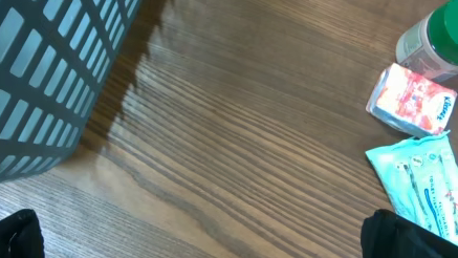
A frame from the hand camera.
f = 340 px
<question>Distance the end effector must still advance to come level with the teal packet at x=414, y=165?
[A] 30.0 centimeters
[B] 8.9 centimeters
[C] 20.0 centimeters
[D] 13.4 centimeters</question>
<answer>[C]</answer>
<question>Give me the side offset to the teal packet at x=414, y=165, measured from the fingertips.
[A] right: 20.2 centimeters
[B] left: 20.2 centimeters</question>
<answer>[A]</answer>
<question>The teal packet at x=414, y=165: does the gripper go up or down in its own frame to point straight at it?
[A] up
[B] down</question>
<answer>[B]</answer>
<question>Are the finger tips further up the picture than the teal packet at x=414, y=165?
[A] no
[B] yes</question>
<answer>[A]</answer>
